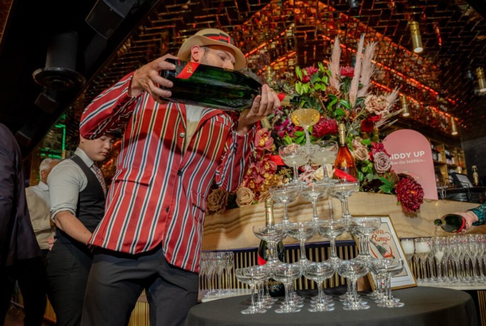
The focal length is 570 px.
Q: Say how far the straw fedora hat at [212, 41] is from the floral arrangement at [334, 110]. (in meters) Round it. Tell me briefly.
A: 0.9 metres or so.
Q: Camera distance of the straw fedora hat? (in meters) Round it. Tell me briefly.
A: The depth is 2.4 metres.
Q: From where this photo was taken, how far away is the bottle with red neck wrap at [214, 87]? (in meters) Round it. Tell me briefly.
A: About 2.1 metres from the camera.
